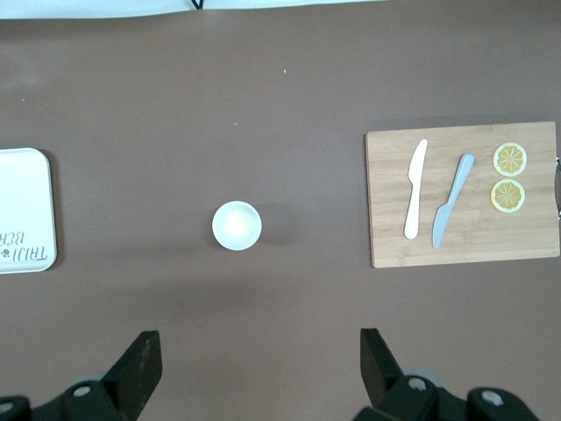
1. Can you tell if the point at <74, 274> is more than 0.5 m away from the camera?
yes
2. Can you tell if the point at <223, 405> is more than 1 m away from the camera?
no
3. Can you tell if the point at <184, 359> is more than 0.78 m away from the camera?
no
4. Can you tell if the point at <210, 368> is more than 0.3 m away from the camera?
yes
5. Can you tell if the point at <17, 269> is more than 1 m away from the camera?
no
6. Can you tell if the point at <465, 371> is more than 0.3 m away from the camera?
yes
